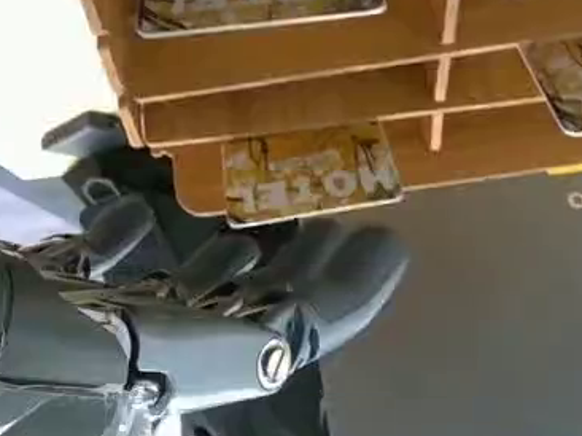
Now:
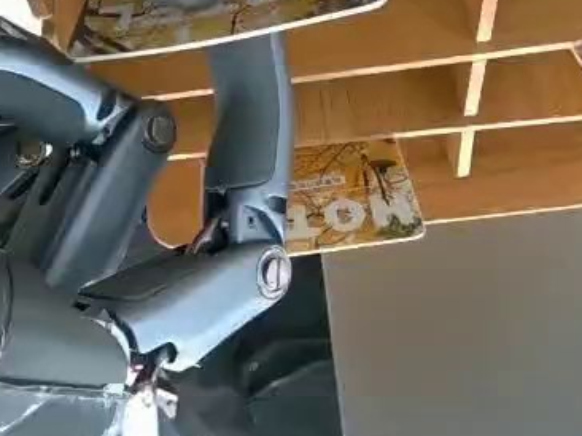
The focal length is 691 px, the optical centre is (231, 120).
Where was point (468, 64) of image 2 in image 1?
[436, 61]
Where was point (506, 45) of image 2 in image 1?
[465, 46]
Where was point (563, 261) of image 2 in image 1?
[513, 223]
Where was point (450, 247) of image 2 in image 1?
[415, 213]
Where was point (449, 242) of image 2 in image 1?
[414, 209]
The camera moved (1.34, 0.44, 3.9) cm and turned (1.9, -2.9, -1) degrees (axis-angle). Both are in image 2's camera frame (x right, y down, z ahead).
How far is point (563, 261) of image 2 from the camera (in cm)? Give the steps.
Match in image 1: (513, 223)
Lens distortion: small
Corrected for the turn = (513, 223) rotated by (-1.9, 2.9, 1) degrees = (554, 255)
Parallax in x = 554 - 563 = -9 px, too small to triangulate
Depth by eye ~ 32.7 cm
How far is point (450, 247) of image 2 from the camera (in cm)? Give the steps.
Match in image 1: (415, 213)
Lens distortion: small
Corrected for the turn = (415, 213) rotated by (-1.9, 2.9, 1) degrees = (452, 242)
Parallax in y = 242 - 247 = -5 px, too small to triangulate
Depth by eye ~ 33.7 cm
